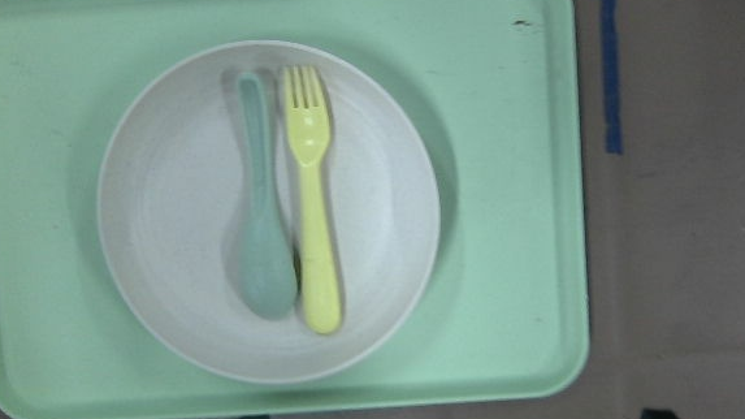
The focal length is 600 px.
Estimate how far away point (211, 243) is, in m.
0.371
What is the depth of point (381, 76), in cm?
36.7
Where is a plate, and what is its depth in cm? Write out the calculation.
Position in the image: (172, 190)
Opposite edges: (145, 89), (390, 334)
Span in pixels = sqrt((390 - 145)**2 + (334 - 89)**2) = 346 px
True span ~ 20.0 cm
Distance from the camera = focal length * true span / span in pixels = 600 * 20.0 / 346 = 34.7 cm
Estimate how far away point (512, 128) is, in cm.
37.0
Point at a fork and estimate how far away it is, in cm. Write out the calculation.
Position in the image: (304, 99)
Opposite edges: (302, 66), (327, 333)
Span in pixels = sqrt((327 - 302)**2 + (333 - 66)**2) = 268 px
True span ~ 16.1 cm
Distance from the camera = focal length * true span / span in pixels = 600 * 16.1 / 268 = 36.0 cm
